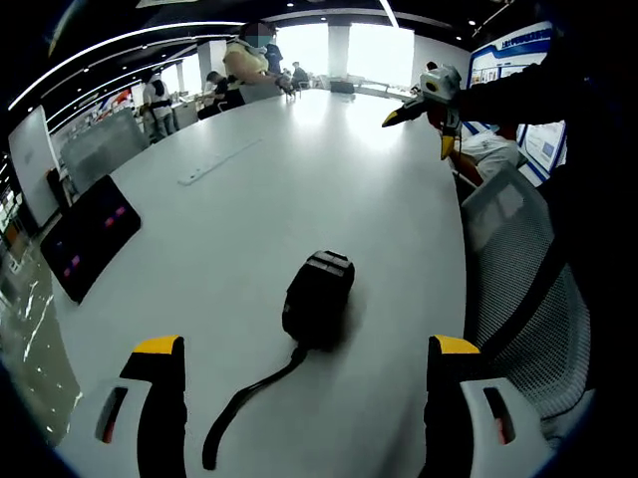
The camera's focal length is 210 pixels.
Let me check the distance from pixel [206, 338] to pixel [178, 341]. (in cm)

14

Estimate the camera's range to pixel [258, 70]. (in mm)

1125

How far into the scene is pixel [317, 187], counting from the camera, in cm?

41

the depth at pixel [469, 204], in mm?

355

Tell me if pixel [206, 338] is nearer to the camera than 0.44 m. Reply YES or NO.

YES

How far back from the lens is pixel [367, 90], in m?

2.05

